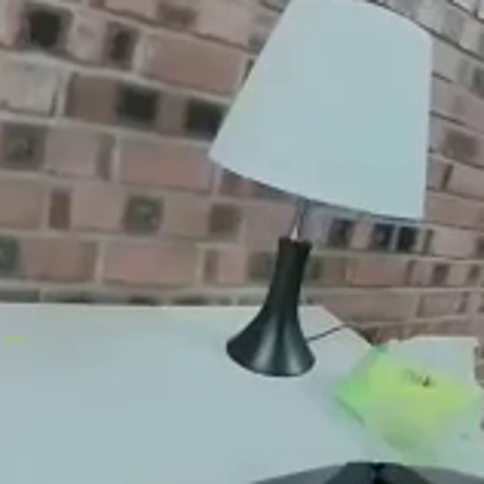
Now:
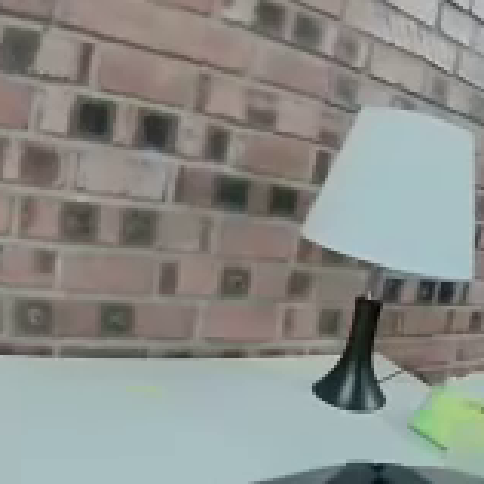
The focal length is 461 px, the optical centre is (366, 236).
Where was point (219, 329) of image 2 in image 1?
[123, 270]
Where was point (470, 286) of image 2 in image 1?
[434, 233]
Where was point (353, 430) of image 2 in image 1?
[272, 397]
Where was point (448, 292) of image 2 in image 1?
[409, 239]
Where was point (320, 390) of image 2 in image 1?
[234, 348]
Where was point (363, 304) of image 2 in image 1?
[286, 247]
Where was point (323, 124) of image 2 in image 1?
[255, 28]
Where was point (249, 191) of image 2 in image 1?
[159, 105]
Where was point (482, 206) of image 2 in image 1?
[452, 142]
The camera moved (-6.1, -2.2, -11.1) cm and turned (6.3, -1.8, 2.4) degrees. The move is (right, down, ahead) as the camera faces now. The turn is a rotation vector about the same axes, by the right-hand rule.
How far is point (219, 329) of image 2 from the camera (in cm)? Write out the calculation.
In image 1: (123, 270)
Lens distortion: too large to triangulate
Depth by eye ≈ 62.4 cm
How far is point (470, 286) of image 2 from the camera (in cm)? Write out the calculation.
In image 1: (434, 233)
Lens distortion: small
Corrected for the turn = (434, 233) rotated by (-6.3, 1.8, -2.4) degrees = (450, 281)
Parallax in x = 450 − 470 = -20 px
Pixels from centre = 450 − 366 = 84 px
Depth = (focal length × move right − pixels from centre × move ahead) ÷ parallax = (461 × (-6.1) − 84 × (-11.1)) ÷ (-20) = (-2812.1 − (-932.4)) ÷ (-20) = -1879.7 ÷ (-20) = 94.0 cm
